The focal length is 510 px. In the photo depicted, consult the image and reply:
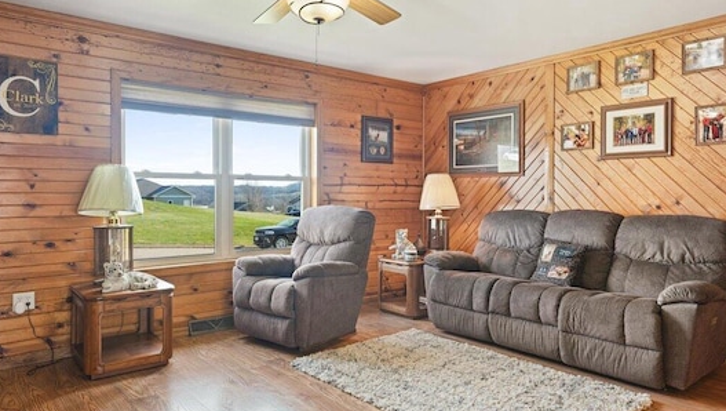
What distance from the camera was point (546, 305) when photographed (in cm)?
341

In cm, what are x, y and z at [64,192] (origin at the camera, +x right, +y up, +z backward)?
(-211, 9, -358)

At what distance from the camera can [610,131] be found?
13.8ft

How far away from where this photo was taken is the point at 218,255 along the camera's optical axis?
176 inches

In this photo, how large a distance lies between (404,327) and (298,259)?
3.53 ft

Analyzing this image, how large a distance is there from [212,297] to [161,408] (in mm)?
1626

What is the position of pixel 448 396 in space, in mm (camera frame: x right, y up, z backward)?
(475, -1059, -2844)

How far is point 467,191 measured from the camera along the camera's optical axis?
543cm

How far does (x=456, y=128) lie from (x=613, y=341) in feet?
9.79

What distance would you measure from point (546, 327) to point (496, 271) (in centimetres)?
92

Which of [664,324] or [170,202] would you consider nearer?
[664,324]

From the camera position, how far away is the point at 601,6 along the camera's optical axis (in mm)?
3327

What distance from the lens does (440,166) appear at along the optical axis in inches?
225

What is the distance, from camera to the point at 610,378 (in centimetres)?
317

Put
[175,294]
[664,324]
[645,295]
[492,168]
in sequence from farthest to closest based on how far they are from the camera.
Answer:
[492,168]
[175,294]
[645,295]
[664,324]

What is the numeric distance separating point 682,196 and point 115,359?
164 inches

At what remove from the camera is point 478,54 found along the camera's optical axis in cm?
455

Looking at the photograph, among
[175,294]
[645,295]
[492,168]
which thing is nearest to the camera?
[645,295]

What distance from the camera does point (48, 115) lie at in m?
3.51

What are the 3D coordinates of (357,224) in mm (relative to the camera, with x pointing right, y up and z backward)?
(-44, -148, -4075)

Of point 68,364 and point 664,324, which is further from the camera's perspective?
point 68,364

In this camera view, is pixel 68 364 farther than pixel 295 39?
No

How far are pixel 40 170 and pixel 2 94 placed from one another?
21.2 inches
